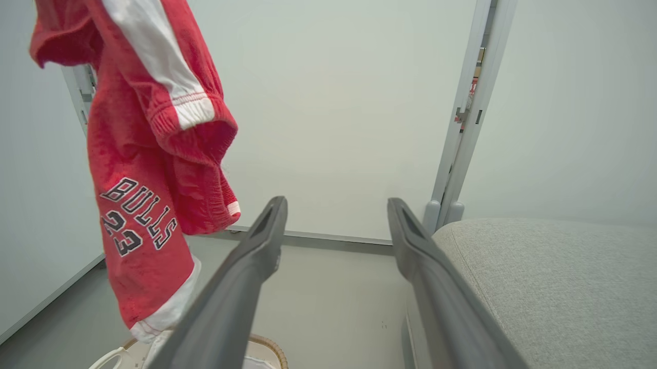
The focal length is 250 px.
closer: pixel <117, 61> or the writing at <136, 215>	pixel <117, 61>
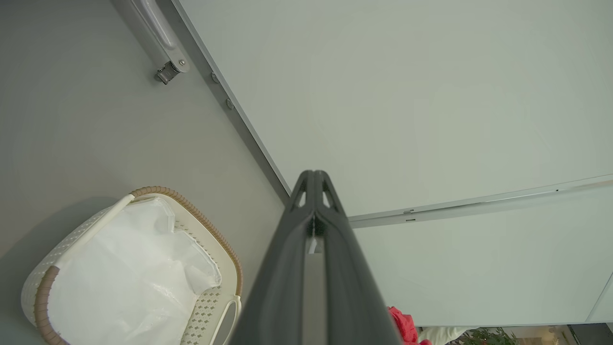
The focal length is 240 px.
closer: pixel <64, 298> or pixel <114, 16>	pixel <64, 298>
